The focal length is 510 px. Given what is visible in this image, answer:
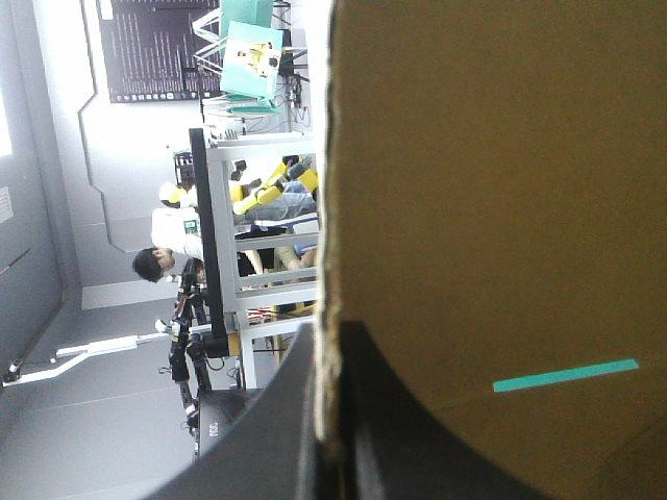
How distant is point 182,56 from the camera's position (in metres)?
5.458

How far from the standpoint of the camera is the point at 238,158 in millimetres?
1946

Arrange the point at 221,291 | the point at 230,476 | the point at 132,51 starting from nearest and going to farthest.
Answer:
the point at 230,476, the point at 221,291, the point at 132,51

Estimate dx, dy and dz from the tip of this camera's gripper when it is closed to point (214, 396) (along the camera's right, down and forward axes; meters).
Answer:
(-0.457, 0.650, 1.927)

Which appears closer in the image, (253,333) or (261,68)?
(253,333)

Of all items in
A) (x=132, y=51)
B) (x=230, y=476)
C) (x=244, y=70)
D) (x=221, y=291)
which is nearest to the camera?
(x=230, y=476)

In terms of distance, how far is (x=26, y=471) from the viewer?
11.844ft

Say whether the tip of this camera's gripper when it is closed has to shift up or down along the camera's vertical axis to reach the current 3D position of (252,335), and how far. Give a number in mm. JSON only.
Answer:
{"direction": "down", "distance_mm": 421}

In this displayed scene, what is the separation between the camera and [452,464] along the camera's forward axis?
65 millimetres

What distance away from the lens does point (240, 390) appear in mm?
2088

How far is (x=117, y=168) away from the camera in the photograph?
559.4 cm

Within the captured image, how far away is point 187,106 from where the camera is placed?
18.277 ft

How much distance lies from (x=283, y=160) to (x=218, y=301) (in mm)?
1687

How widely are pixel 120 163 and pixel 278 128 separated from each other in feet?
5.712

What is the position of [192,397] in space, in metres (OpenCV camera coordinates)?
(-0.568, 0.719, 2.146)

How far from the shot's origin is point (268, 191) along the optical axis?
3405mm

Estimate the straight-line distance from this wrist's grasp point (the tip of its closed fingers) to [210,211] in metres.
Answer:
1.858

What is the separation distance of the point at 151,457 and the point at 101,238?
9.422 feet

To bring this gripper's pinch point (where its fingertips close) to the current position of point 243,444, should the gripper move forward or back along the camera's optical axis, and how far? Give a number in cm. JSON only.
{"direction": "back", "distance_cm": 4.9}

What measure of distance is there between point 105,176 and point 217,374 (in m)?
3.988

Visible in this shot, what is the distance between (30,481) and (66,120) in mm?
3503

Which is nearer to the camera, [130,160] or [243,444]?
[243,444]

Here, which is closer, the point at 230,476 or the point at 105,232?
the point at 230,476

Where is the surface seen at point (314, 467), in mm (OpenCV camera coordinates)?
(-2, 31, 66)

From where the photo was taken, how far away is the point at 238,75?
10.871 feet

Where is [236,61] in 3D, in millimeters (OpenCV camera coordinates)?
(-596, -1036, 3299)

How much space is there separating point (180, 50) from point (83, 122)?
1265 mm
